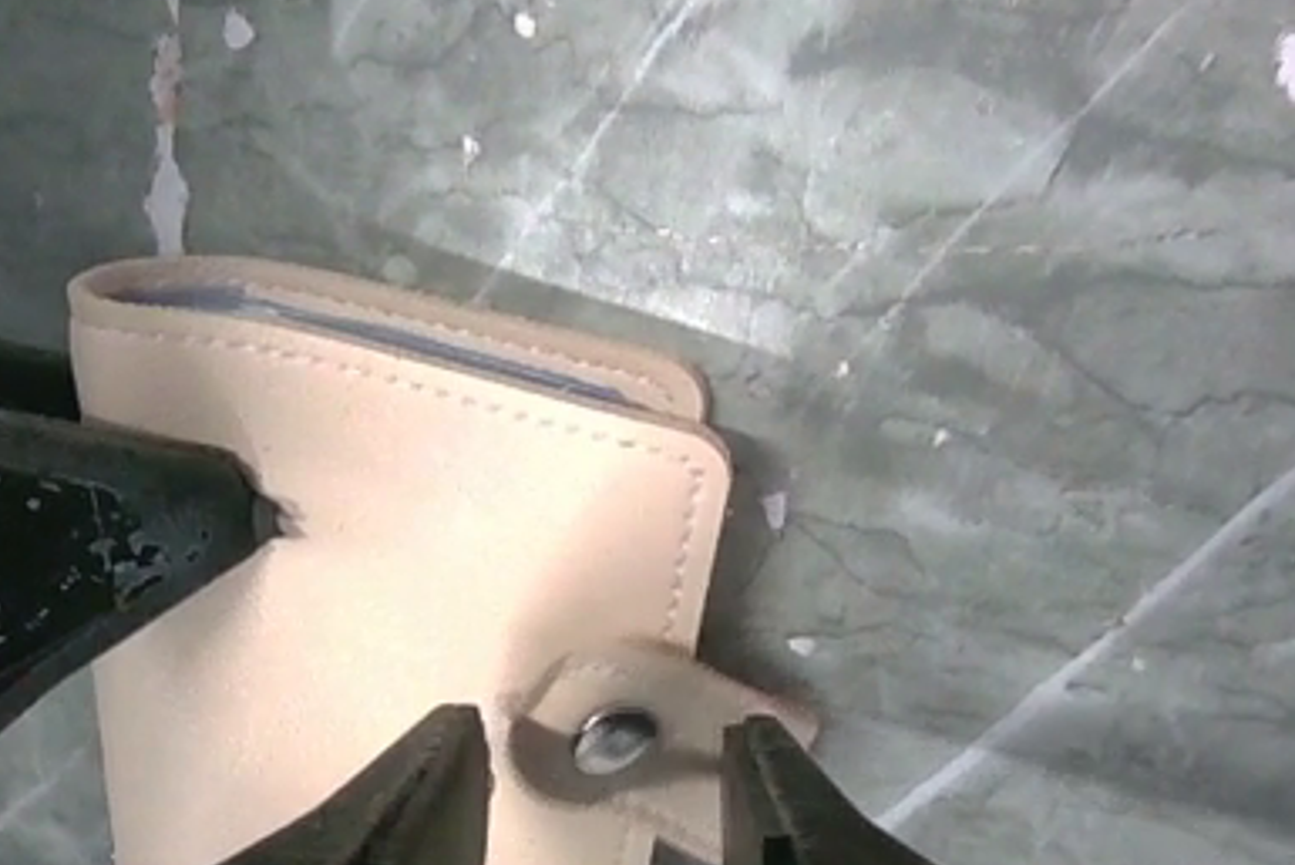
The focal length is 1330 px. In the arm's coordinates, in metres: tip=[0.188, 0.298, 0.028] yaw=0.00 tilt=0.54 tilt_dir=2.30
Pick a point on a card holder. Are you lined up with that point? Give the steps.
Card holder: pixel (499, 486)
Going straight down, the gripper lands at: (642, 704)
Offset right in the picture ≈ -0.017 m
Offset up in the picture ≈ 0.024 m
Picture right, in the arm's axes = (cos(yaw), sin(yaw)) = (cos(0.00), sin(0.00)) = (1.000, 0.000)
Picture up, in the arm's axes = (-sin(yaw), cos(yaw)) = (0.000, 1.000)
Move = offset right · picture right + offset up · picture up = -0.017 · (1.000, 0.000) + 0.024 · (0.000, 1.000) = (-0.017, 0.024) m
Target = tip + move = (0.188, 0.298) + (-0.017, 0.024) = (0.171, 0.322) m
Length of the move = √((-0.017)² + 0.024²) = 0.029 m
Lined up (within 0.02 m)? 0.029 ≥ 0.02, so no
